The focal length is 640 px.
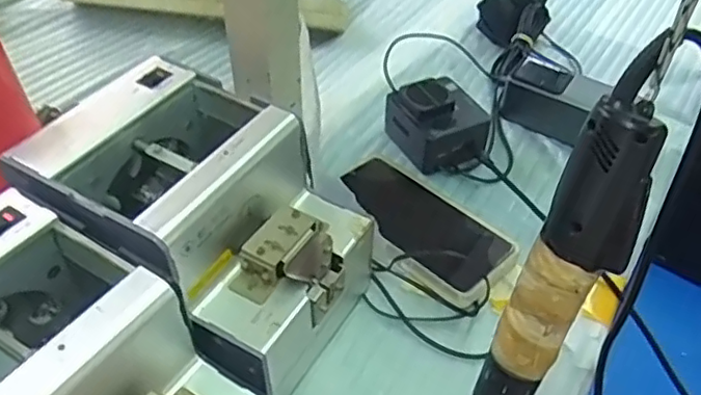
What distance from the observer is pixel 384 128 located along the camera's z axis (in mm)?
629

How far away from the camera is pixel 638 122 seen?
11.52 inches

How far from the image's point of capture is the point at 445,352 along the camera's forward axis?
455mm

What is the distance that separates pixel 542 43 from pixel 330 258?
18.30 inches

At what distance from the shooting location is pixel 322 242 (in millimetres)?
413

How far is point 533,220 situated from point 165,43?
45.2 cm

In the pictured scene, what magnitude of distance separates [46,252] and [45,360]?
89 millimetres

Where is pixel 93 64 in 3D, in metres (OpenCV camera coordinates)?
(-0.270, -0.141, 0.714)

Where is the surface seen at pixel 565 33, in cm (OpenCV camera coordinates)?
(25.7, -19.5, 74.6)

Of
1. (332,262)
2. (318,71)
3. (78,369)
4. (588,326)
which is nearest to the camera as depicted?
(78,369)

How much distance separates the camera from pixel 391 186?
0.564 meters

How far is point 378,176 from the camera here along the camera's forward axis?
0.572 metres

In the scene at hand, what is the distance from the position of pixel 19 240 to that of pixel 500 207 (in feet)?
1.213

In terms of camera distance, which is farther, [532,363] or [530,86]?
[530,86]

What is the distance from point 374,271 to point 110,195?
0.192 m

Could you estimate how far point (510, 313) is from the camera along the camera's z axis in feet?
1.156

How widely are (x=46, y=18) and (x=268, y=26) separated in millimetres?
417

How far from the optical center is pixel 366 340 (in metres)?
0.459

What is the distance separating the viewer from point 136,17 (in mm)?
776

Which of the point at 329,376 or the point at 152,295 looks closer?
the point at 152,295

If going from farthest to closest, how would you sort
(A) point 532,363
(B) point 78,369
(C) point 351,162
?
(C) point 351,162 > (A) point 532,363 > (B) point 78,369

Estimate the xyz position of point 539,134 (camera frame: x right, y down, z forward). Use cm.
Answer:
(18.9, -6.3, 62.7)
